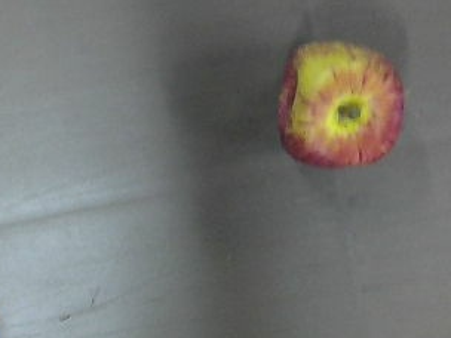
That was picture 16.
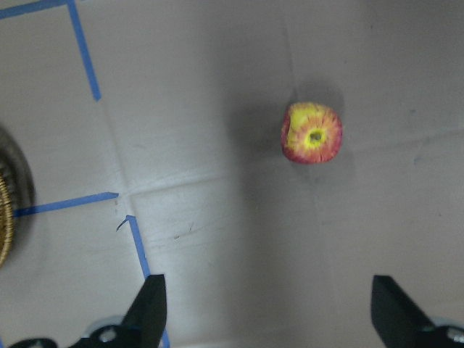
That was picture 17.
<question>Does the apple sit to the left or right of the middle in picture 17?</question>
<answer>right</answer>
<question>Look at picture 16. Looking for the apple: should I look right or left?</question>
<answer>right</answer>
